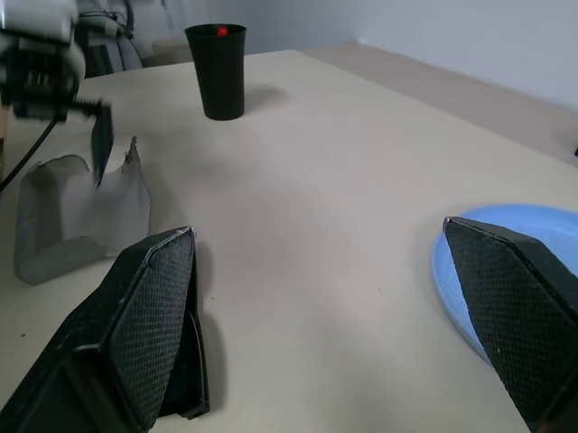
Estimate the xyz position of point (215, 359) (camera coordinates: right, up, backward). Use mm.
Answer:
(-45, -93, -228)

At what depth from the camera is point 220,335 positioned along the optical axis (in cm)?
24.1

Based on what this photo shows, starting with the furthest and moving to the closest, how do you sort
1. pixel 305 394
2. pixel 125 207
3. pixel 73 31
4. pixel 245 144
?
1. pixel 245 144
2. pixel 125 207
3. pixel 73 31
4. pixel 305 394

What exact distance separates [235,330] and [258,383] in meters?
0.041

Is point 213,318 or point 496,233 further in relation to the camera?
point 213,318

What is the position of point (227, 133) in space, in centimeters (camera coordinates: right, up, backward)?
(-8.0, 11.0, -48.4)

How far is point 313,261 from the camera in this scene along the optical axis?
29.6 centimetres

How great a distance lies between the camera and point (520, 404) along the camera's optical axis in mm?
67

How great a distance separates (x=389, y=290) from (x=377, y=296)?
0.037 feet

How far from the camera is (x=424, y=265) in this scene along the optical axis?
0.957ft

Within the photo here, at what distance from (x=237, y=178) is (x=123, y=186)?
0.392 ft

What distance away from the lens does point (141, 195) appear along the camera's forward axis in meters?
0.361

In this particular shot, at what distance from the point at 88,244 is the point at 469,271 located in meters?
0.276

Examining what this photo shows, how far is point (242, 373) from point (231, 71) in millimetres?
393

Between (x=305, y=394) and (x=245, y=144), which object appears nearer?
(x=305, y=394)

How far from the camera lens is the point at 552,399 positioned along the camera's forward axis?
0.062 meters

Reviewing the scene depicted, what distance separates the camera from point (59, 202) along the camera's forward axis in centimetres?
34.9

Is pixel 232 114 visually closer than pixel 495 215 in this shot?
No

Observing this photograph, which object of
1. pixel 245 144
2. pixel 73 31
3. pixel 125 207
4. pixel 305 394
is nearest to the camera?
pixel 305 394

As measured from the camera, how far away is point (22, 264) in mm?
259

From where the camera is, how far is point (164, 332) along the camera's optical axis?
2.94 inches

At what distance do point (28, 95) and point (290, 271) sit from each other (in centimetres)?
23.7

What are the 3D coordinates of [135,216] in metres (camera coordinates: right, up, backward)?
(-0.143, -0.001, -0.336)
